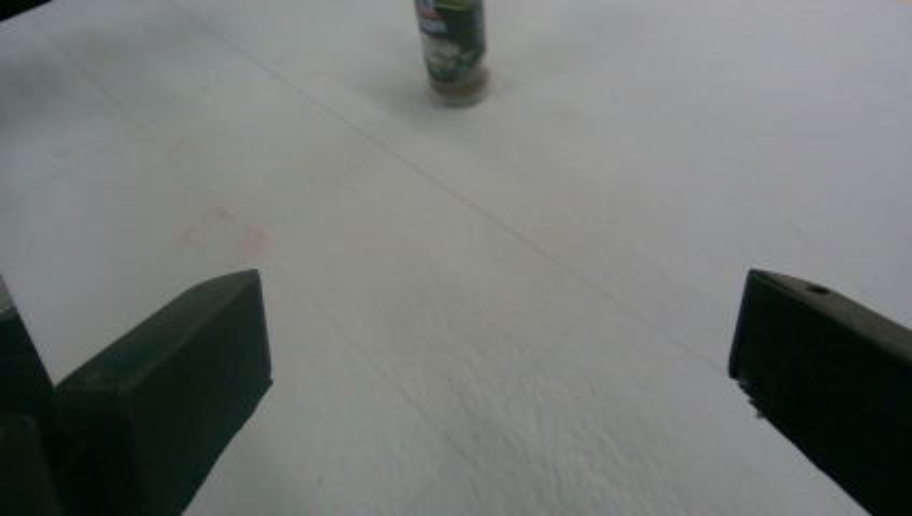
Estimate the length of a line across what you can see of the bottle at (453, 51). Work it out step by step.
True size ≈ 3.4 cm
Edge pixels: (425, 53), (485, 50)
Apparent size = √((485 - 425)² + (53 - 50)²) = 60 px
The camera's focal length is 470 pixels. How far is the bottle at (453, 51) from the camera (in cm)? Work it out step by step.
Depth = focal length · true size / apparent size = 470 · 3.4 / 60 = 26.6 cm
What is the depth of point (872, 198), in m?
0.221
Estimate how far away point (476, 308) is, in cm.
21.2
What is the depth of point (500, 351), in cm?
20.0
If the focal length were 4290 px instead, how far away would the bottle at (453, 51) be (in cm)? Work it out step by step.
Depth = focal length · true size / apparent size = 4290 · 3.4 / 60 = 243.1 cm
